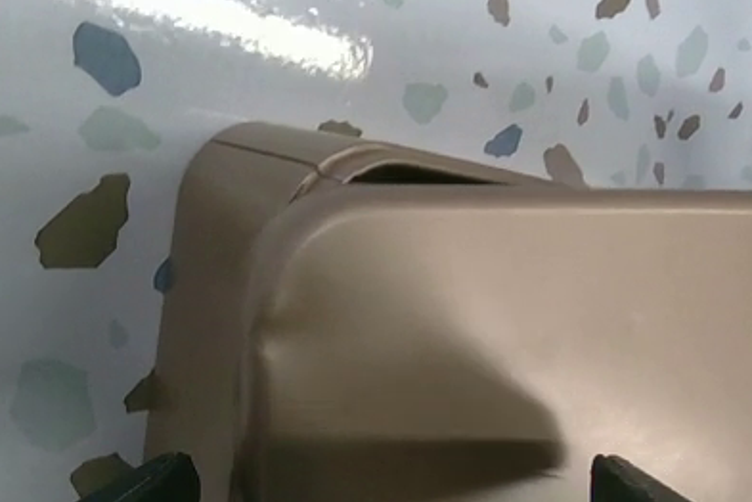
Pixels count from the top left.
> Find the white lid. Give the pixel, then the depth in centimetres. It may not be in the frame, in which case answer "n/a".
n/a
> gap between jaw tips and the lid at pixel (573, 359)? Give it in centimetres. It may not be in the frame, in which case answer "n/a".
Approx. 4.2 centimeters
